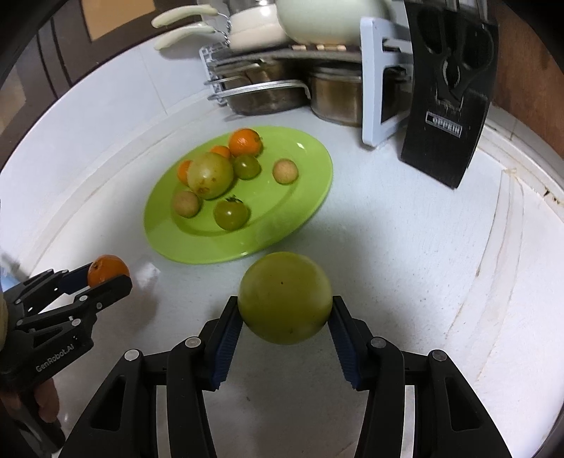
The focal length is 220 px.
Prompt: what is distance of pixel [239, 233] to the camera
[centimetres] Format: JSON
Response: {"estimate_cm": 18.3}

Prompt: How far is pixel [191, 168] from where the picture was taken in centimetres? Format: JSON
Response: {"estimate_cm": 20.1}

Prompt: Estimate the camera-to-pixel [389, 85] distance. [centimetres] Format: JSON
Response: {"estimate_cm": 21.4}

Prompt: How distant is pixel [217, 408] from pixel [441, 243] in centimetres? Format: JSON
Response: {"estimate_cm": 22.5}

